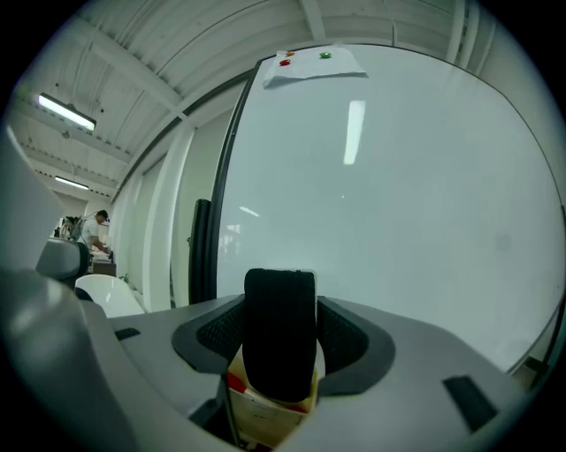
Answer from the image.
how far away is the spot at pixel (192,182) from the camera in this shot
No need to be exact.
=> I'd estimate 107 cm.
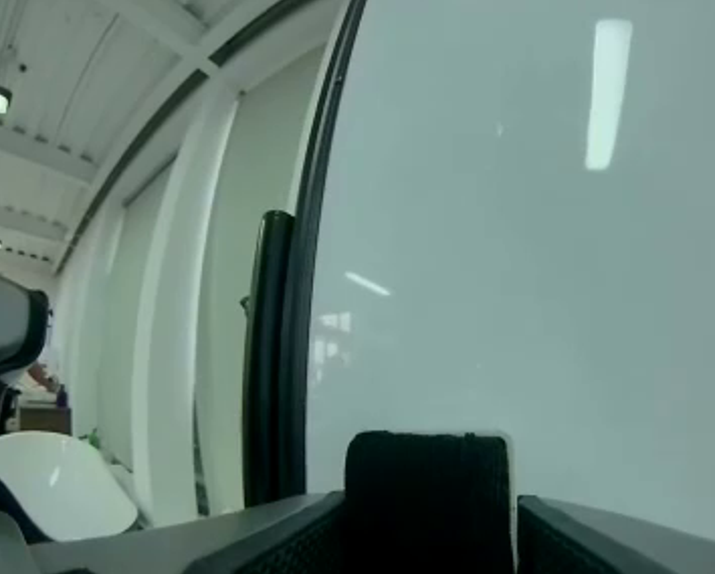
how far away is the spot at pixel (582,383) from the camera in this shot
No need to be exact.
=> I'd estimate 9 cm.
